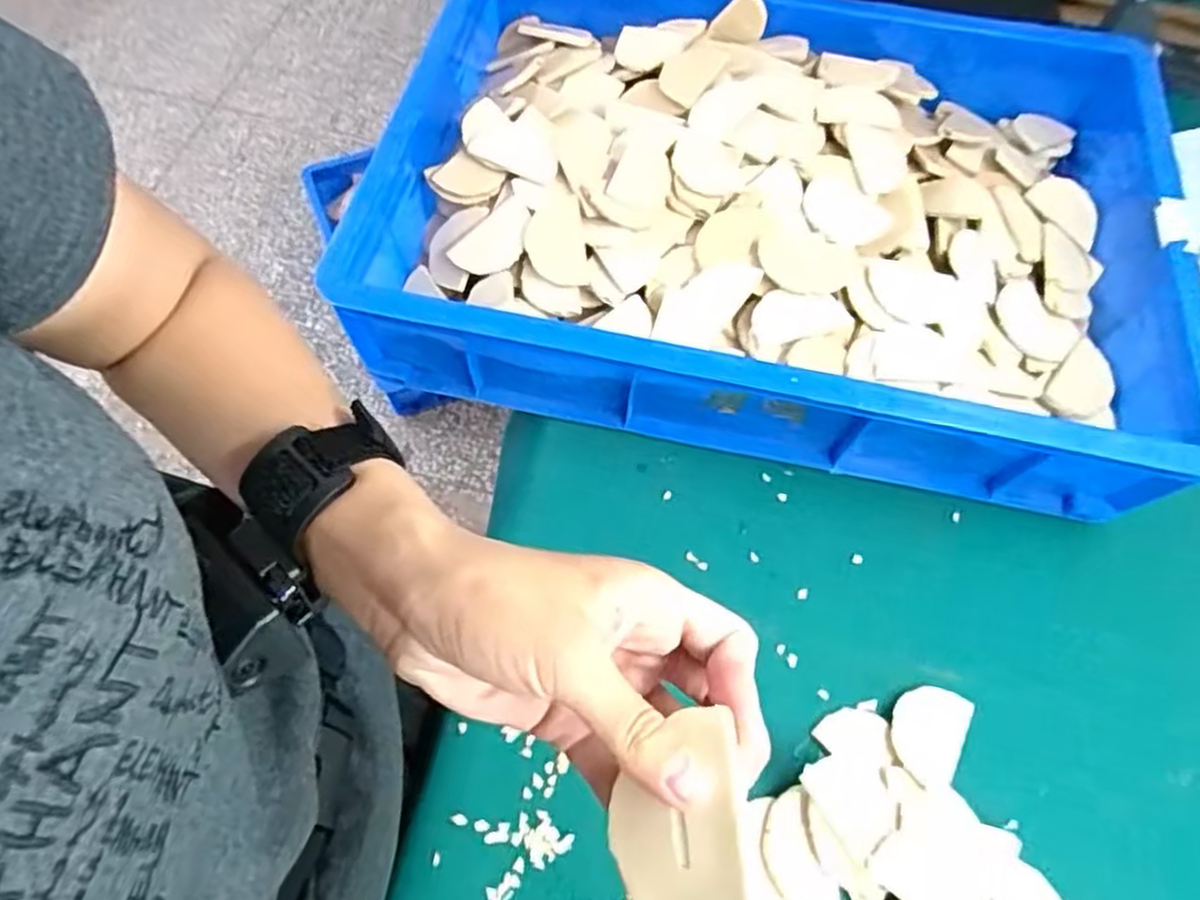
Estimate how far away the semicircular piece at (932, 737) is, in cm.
47.1
